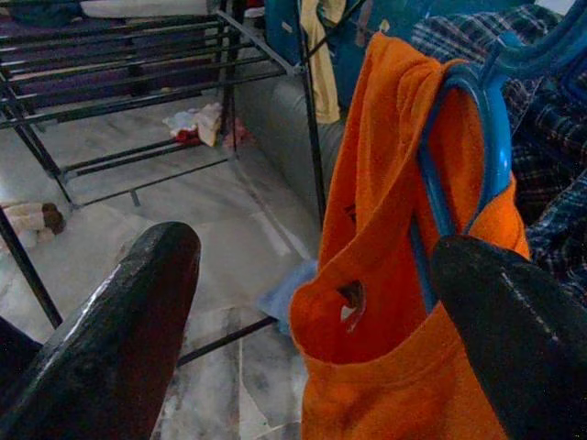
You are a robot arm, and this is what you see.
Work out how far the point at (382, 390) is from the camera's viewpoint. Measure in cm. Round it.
It's roughly 18cm from the lens.

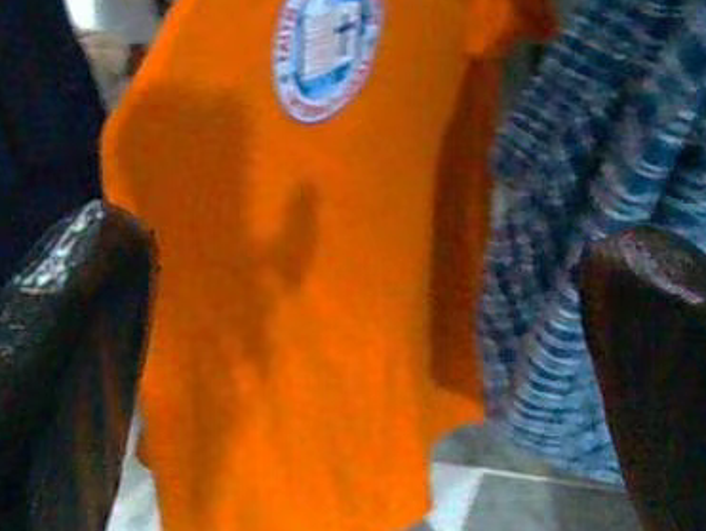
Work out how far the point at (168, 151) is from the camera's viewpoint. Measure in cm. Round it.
It's roughly 26cm from the lens.

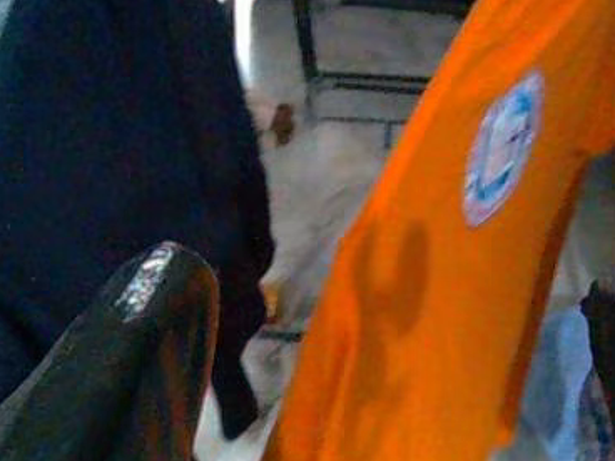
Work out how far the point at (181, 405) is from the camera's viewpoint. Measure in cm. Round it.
It's roughly 8cm from the lens.

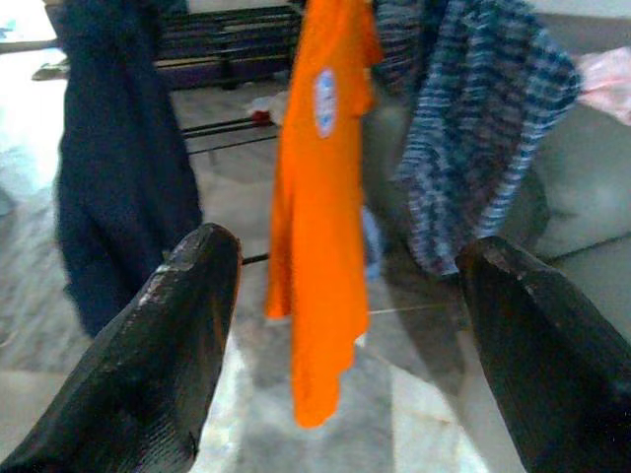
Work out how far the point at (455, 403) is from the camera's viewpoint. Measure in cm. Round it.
It's roughly 83cm from the lens.

